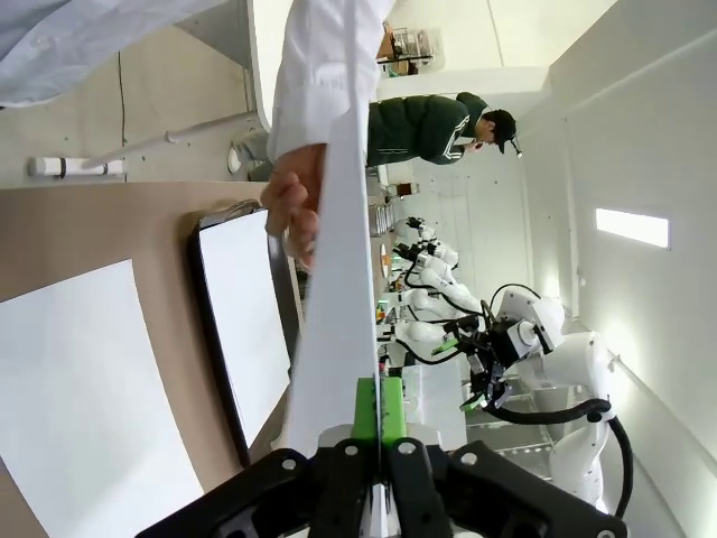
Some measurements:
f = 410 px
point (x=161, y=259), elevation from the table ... 0 inches
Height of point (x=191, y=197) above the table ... 0 inches
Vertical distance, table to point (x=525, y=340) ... 16 inches
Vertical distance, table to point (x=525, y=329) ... 17 inches
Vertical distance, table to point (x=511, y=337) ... 16 inches
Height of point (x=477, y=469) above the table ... 12 inches
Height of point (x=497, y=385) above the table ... 15 inches
